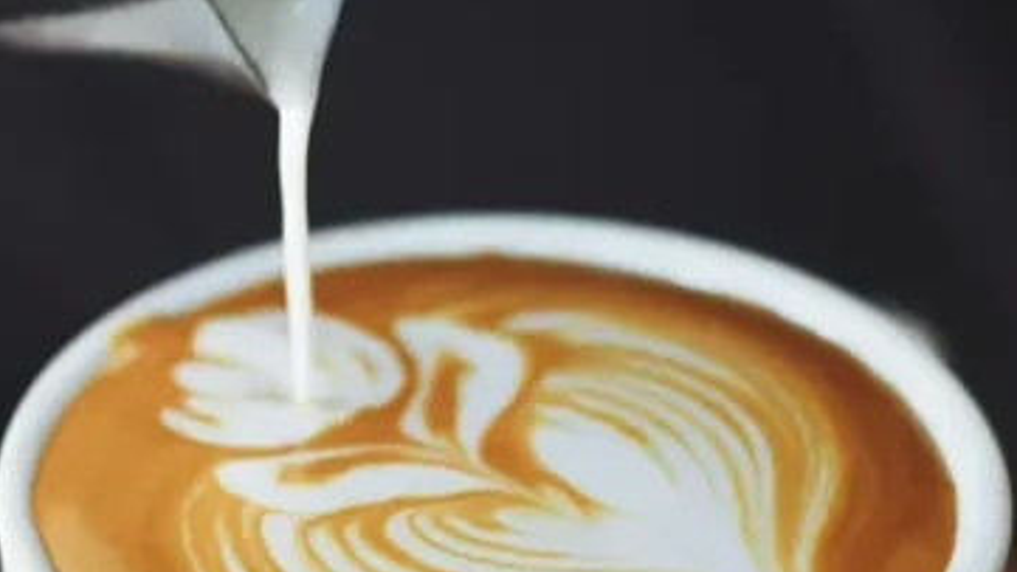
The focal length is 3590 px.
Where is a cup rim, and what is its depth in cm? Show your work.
Position in the image: (615, 257)
Edges: (9, 438), (1004, 483)
Span in pixels = sqrt((1004 - 9)**2 + (483 - 438)**2) = 996 px
Actual span ~ 11.3 cm
Distance = focal length * actual span / span in pixels = 3590 * 11.3 / 996 = 40.7 cm
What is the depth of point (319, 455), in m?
0.40
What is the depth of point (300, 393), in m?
0.40
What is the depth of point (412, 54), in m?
0.52
